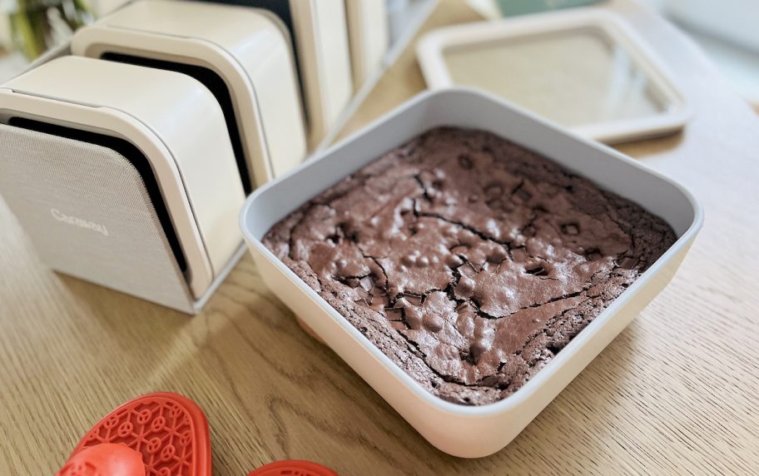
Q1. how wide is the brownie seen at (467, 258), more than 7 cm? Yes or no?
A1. Yes

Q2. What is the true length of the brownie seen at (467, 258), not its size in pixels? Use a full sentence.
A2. From one end to the other, the brownie seen at (467, 258) is roughly 24.7 cm.

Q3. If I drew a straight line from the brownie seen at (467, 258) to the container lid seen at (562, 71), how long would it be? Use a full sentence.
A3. Between the brownie seen at (467, 258) and the container lid seen at (562, 71), the distance is 27.8 cm.

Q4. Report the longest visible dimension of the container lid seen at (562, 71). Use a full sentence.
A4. The span of the container lid seen at (562, 71) along its longest direction is 23.6 cm.

